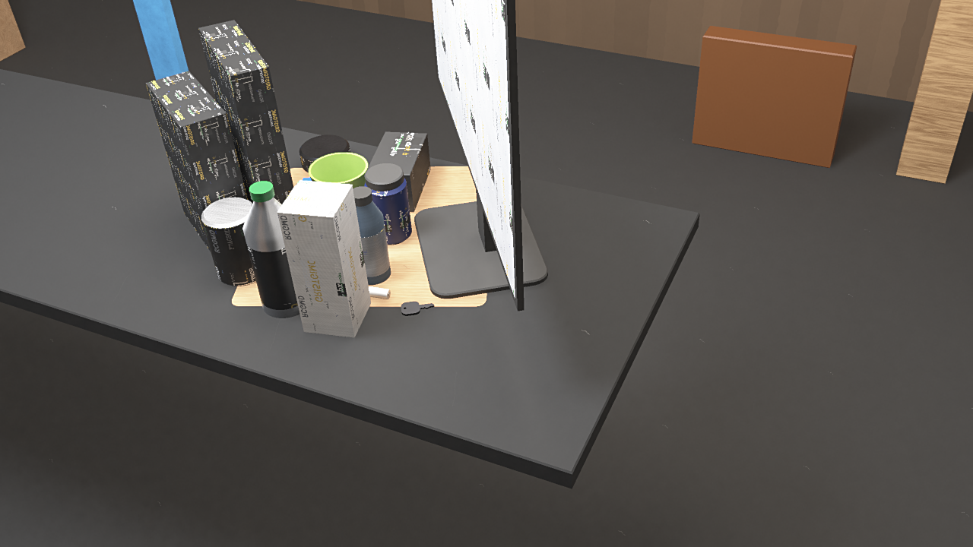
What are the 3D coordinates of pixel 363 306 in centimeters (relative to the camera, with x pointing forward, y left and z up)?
(128.3, 16.7, -4.5)

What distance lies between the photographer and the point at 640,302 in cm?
128.9

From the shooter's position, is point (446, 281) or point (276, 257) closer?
point (276, 257)

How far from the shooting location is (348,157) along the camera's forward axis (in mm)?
1448

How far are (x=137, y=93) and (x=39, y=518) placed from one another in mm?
2006

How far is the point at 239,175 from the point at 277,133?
0.301 ft

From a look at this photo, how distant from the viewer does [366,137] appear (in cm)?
323.6

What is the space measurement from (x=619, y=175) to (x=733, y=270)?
563 millimetres

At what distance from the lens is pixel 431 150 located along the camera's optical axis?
3.144 m

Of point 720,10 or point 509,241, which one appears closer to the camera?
point 509,241

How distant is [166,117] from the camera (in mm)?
1327

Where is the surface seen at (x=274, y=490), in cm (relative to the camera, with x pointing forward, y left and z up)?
(204.7, 46.1, -47.1)

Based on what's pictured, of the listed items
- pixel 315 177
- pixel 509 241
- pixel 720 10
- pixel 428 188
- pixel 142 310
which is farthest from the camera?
pixel 720 10

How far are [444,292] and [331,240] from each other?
21.0 centimetres

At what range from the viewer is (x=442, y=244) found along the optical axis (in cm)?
140.0

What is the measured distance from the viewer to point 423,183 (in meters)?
1.538

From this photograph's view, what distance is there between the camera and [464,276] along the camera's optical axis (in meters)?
1.336
